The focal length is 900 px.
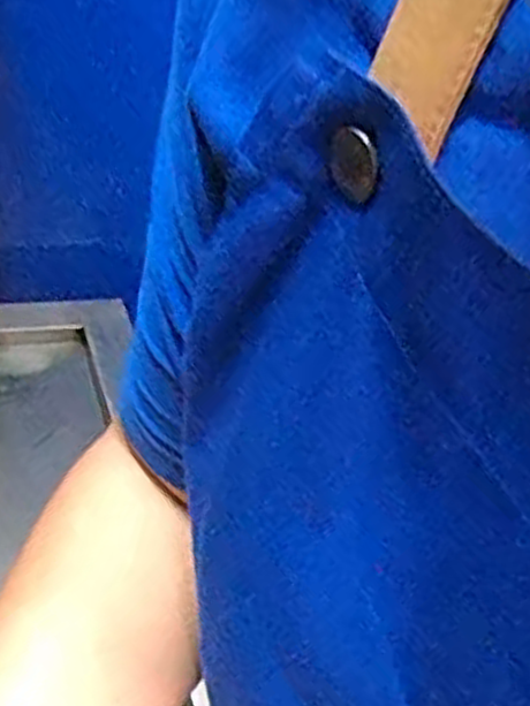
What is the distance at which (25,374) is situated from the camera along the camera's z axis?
2.524ft

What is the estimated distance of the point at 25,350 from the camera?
2.564 ft

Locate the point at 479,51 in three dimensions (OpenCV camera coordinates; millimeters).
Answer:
(39, -55, 188)

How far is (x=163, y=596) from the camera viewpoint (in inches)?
13.43

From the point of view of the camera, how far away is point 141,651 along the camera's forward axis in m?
0.331

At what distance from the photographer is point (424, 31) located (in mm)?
197

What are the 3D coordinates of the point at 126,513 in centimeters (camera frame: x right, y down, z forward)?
(-5.6, 6.5, 35.7)

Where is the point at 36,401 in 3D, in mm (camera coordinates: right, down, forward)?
(-193, 40, 748)

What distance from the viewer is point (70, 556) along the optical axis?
34.5 cm

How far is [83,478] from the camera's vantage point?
0.373 m

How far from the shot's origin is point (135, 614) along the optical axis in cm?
33.4

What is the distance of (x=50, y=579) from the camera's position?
1.109ft
